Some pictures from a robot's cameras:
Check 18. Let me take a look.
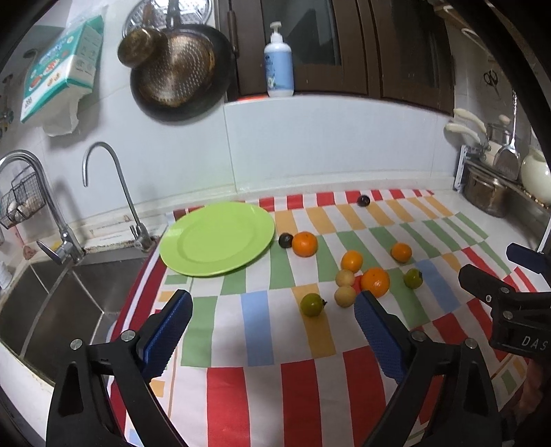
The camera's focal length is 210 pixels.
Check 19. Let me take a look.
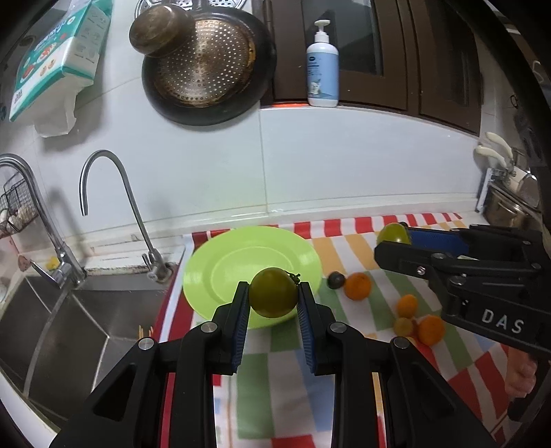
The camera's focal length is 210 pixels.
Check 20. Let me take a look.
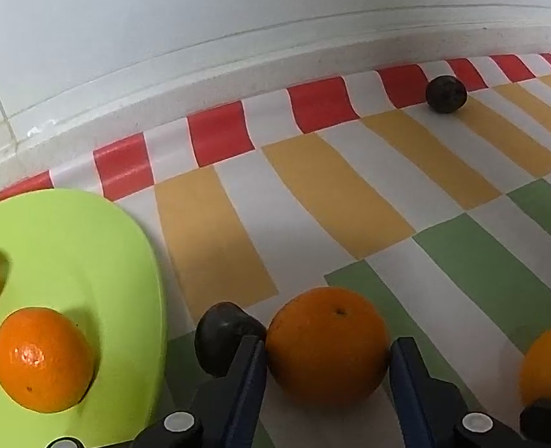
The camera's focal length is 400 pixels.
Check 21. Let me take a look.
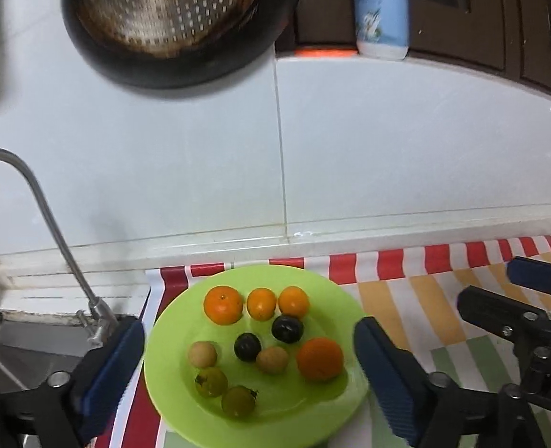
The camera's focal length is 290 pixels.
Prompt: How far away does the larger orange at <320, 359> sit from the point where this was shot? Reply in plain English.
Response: 8.6 inches.

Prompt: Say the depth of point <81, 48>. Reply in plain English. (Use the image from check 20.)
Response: The camera is 8.1 inches from point <81, 48>.

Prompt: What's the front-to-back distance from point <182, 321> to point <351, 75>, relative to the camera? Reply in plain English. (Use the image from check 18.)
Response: 12.3 inches.

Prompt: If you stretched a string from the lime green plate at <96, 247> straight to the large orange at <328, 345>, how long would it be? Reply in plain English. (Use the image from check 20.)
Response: Around 4.8 inches, point to point.

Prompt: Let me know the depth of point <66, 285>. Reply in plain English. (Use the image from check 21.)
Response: Estimated at 13.6 inches.

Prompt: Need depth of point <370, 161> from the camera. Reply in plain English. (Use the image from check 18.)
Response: 18.7 inches, roughly.

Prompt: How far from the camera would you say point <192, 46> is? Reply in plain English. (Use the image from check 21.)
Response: Estimated at 7.9 inches.

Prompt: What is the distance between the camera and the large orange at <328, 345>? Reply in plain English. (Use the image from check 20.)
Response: The camera is 4.3 inches from the large orange at <328, 345>.

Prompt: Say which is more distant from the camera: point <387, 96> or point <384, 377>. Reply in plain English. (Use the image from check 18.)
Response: Probably point <387, 96>.

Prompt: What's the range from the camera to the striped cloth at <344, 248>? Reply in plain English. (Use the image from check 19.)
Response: Somewhere near 15.1 inches.

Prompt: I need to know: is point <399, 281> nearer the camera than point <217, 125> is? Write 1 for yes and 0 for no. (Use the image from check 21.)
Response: 0

